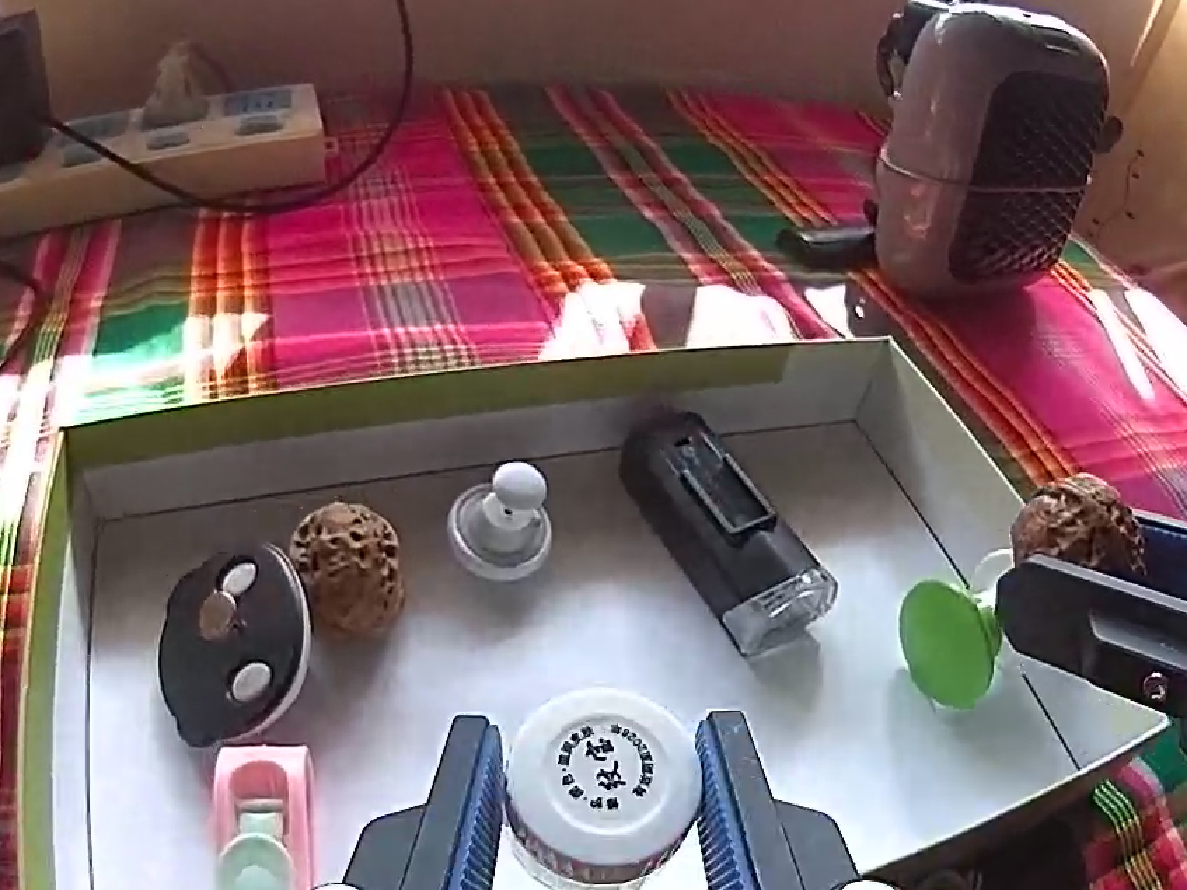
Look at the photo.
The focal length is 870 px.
Question: If I poke the green suction cup on its left side, will it slide toward the centre of the photo?
Answer: no

Question: Sweeping the pink clip closer to the brown heater: fingers go on which side of the pink clip, right or left, in the camera view?
Answer: left

Question: Would shoving the pink clip leftward bring it closer to the middle of the picture?
Answer: no

Question: Which way, left or right, would the white knob travel in the picture if someone kicked it straight away from the green suction cup?
Answer: left

Question: If a text caption were centered exactly between the brown heater and the white knob, on which side of the caption would the brown heater be: right or left?
Answer: right

